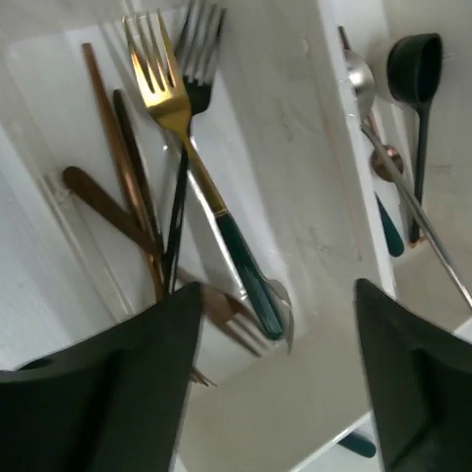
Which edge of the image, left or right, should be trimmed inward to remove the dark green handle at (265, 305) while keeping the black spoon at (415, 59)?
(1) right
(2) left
(2) left
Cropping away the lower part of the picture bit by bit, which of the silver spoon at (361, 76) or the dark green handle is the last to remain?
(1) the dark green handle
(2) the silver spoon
(2) the silver spoon
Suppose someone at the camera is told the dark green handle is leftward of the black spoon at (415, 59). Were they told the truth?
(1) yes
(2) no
(1) yes
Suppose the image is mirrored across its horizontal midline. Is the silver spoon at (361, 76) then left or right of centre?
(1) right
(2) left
(1) right
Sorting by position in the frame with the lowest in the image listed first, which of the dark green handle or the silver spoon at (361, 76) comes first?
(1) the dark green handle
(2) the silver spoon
(1) the dark green handle
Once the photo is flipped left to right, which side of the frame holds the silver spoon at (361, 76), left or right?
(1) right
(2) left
(2) left
